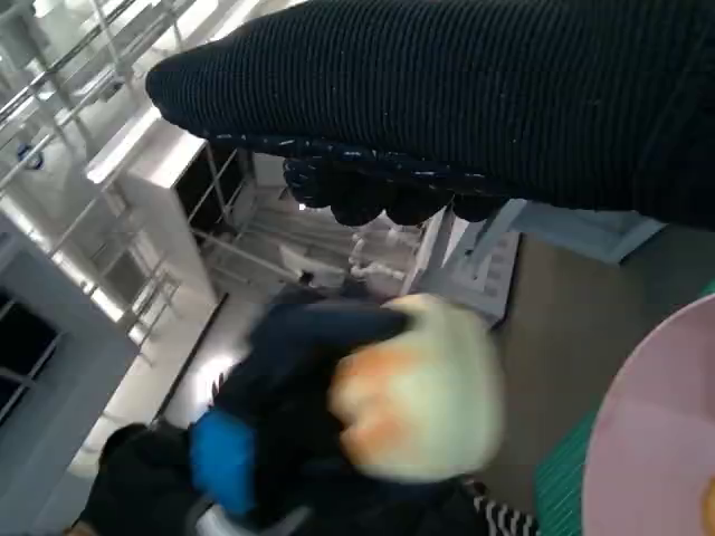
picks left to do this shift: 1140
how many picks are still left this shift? there are 1140 picks left this shift.
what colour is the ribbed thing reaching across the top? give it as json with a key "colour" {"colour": "black"}
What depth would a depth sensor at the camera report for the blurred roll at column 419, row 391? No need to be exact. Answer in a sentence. It's 14 centimeters away.
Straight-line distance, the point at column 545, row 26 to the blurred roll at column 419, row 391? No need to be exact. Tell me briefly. Straight line: 11 centimeters.
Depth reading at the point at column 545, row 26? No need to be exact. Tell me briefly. Close to 7 centimeters.
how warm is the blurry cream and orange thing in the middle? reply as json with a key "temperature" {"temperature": "can't tell from the photo"}
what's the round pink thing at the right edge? a plate or shallow bowl
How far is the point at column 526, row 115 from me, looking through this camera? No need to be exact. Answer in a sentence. It's 7 centimeters away.
